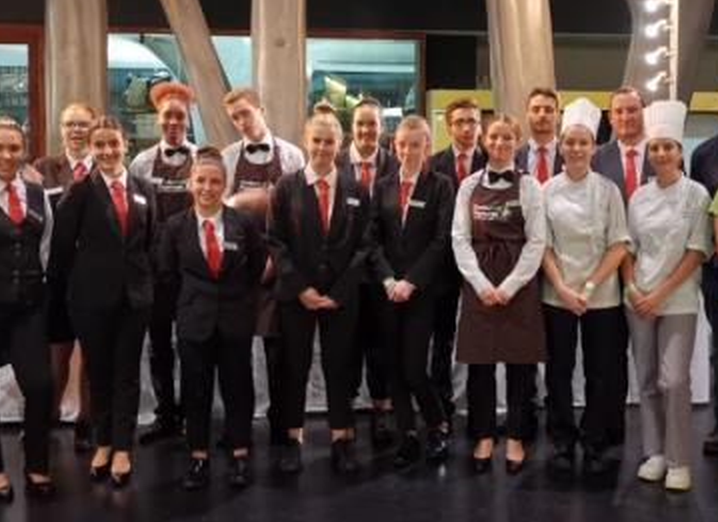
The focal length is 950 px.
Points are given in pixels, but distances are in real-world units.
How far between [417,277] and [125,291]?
1.14 meters

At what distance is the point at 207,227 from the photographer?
378cm

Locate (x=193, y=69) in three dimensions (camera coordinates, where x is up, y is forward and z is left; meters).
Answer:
(1.32, 6.58, 1.14)

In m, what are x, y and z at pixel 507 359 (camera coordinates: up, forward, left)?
(-0.39, 3.80, -0.59)

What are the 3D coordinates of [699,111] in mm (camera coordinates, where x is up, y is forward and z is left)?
(1495, 9259, -3399)

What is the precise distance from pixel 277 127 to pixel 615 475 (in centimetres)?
342

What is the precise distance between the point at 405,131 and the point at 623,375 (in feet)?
4.44

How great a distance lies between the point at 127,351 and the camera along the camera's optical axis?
3821mm

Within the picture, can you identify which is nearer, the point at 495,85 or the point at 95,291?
the point at 95,291

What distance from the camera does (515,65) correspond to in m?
6.45

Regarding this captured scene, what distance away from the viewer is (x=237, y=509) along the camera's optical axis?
3.65m

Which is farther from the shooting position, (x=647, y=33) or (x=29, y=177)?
(x=647, y=33)

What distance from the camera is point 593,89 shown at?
9.86 m

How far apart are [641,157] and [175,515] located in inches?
94.6

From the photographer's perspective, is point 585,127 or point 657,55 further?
point 657,55

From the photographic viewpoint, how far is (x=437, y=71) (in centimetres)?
939

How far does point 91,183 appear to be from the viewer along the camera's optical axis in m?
3.72

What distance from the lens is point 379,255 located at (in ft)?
13.0

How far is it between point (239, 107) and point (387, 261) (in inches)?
40.7

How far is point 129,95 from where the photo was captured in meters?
9.33

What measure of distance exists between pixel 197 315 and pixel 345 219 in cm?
69
